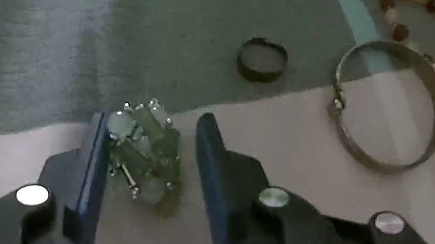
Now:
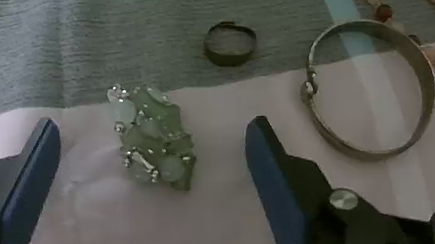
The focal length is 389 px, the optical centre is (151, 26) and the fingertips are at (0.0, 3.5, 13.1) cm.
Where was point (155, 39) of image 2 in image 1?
[189, 54]
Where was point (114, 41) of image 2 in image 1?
[150, 55]
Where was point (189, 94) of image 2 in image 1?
[224, 110]
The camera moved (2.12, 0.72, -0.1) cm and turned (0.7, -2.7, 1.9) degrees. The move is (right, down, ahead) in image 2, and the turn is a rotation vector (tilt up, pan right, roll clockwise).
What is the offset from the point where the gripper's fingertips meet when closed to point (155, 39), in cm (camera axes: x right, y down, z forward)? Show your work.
Same point in image 1: (189, 54)
Lens distortion: small
With the camera's turn undone = (189, 54) rotated by (-0.7, 2.7, -1.9) degrees = (209, 57)
Parallax in x = 209 − 155 = 54 px
Pixels from centre = 209 − 151 = 58 px
Depth = (focal length × move right − pixels from centre × move ahead) / parallax = (389 × 2.12 − 58 × (-0.1)) / 54 = (824.68 − (-5.8)) / 54 = 830.48 / 54 = 15.4 cm
Right of the camera = (x − centre x) × depth / focal length = (155 − 151) × 15.4 / 389 = 0.2 cm
Down from the camera = (y − centre y) × depth / focal length = (39 − 26) × 15.4 / 389 = 0.5 cm
Offset = (right, down, depth) − fingertips = (0.2, 0.5, 15.4) − (0.0, 3.5, 13.1) = (0.2, -3.0, 2.3) cm
If I closed now, would that point be between the fingertips? no
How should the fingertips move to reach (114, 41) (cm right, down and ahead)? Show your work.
Same point in image 1: (150, 55)
Lens distortion: small
With the camera's turn undone = (150, 55) rotated by (-0.7, 2.7, -1.9) degrees = (169, 60)
Parallax in x = 169 − 114 = 55 px
Pixels from centre = 169 − 151 = 18 px
Depth = (focal length × move right − pixels from centre × move ahead) / parallax = (389 × 2.12 − 18 × (-0.1)) / 55 = (824.68 − (-1.8)) / 55 = 826.48 / 55 = 15.0 cm
Right of the camera = (x − centre x) × depth / focal length = (114 − 151) × 15.0 / 389 = -1.4 cm
Down from the camera = (y − centre y) × depth / focal length = (41 − 26) × 15.0 / 389 = 0.6 cm
Offset = (right, down, depth) − fingertips = (-1.4, 0.6, 15.0) − (0.0, 3.5, 13.1) = (-1.4, -2.9, 1.9) cm
If I closed now, would that point be between the fingertips? no
